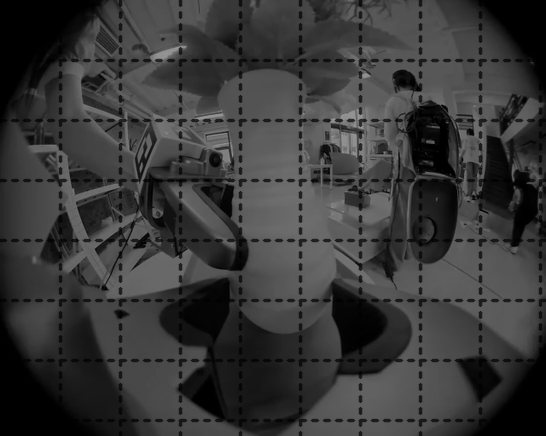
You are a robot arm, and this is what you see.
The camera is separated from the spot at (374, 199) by 1145 millimetres.
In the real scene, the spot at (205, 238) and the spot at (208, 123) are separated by 5521 millimetres, point to point.
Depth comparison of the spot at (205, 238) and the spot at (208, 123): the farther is the spot at (208, 123).
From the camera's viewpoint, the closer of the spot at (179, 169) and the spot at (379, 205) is the spot at (179, 169).
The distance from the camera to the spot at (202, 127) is 3715 millimetres.
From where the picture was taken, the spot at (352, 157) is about 4735 millimetres away.
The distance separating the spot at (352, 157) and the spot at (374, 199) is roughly 4810 millimetres.
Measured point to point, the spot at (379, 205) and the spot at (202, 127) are 5498 millimetres apart.
